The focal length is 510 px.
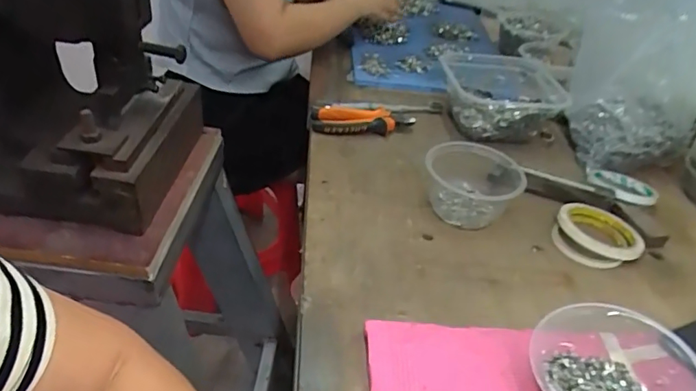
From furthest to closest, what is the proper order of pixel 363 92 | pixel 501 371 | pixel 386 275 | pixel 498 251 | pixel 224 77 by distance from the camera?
pixel 224 77 → pixel 363 92 → pixel 498 251 → pixel 386 275 → pixel 501 371

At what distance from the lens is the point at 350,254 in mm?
536

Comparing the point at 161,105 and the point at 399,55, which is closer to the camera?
the point at 161,105

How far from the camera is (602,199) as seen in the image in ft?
2.08

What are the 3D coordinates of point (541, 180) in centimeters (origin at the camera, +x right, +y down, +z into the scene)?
(24.5, -1.9, 64.1)

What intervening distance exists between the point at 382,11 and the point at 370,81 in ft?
0.67

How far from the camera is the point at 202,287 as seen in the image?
1.02 meters

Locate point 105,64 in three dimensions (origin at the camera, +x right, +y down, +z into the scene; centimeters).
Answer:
(-26.3, -14.2, 55.1)

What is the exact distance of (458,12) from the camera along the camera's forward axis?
1284 mm

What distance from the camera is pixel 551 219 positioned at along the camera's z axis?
0.62 metres

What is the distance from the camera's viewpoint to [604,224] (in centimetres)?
62.6

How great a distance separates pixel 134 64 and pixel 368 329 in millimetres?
384

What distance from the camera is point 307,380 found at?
0.42m

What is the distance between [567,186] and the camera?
64.1cm

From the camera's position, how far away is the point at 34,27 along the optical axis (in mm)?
506

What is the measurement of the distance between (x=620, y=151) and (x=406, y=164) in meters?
0.30

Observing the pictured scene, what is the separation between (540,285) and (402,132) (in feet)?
1.00

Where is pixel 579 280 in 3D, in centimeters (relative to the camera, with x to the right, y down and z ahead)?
(25.2, 9.2, 55.3)

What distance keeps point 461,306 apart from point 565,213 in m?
0.22

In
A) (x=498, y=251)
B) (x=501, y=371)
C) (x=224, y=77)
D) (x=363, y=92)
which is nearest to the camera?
(x=501, y=371)

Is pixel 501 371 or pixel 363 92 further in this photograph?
pixel 363 92

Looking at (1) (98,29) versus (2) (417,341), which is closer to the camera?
(2) (417,341)

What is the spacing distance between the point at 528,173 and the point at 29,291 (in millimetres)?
545
